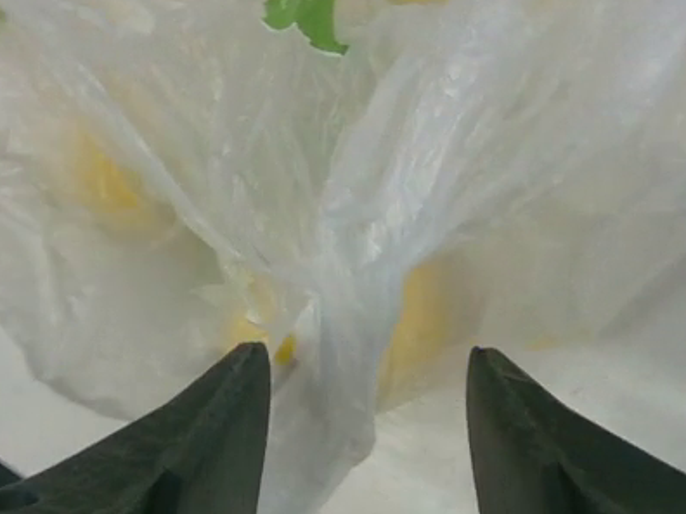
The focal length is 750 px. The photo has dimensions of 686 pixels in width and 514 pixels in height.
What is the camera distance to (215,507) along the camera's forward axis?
3.95 inches

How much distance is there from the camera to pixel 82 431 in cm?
39.9

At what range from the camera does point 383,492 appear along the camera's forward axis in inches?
12.78

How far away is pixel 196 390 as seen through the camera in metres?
0.115

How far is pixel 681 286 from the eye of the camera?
10.88 inches

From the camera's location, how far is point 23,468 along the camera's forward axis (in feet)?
1.365

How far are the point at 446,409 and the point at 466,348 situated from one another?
2.7cm

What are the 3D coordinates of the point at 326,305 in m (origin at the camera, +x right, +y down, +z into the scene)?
(-0.003, 0.009, 0.133)

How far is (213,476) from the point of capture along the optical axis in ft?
0.323

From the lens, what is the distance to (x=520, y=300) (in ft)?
0.973

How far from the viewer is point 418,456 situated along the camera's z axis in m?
0.318

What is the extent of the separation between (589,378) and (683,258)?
58mm

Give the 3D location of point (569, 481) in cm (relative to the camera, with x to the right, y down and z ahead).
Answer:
(2.4, 2.4, 7.8)

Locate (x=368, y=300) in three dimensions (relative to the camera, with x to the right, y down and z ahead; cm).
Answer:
(0.5, 0.8, 13.0)
